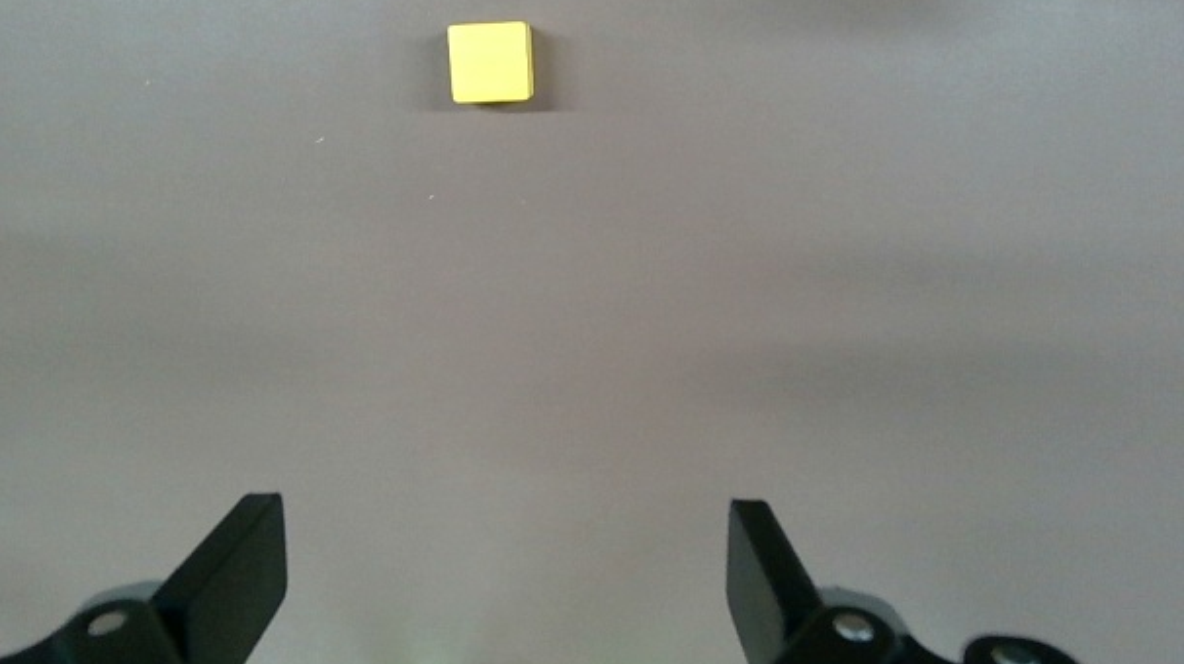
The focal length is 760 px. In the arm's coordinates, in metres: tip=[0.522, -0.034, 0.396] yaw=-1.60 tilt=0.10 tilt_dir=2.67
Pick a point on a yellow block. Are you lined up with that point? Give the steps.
Yellow block: at (491, 53)
Where the gripper would land: (565, 215)
Offset right in the picture: about -0.045 m
Offset up in the picture: about 0.114 m
Picture right, in the arm's axes = (cos(yaw), sin(yaw)) = (cos(-1.60), sin(-1.60)) = (-0.029, -1.000)
Picture up, in the arm's axes = (-sin(yaw), cos(yaw)) = (1.000, -0.029)
Move = offset right * picture right + offset up * picture up = -0.045 * (-0.029, -1.000) + 0.114 * (1.000, -0.029) = (0.115, 0.042) m
Target = tip + move = (0.522, -0.034) + (0.115, 0.042) = (0.637, 0.008) m
Length of the move = sqrt(0.115^2 + 0.042^2) = 0.122 m
Lined up (within 0.02 m)? 0.122 >= 0.02, so no
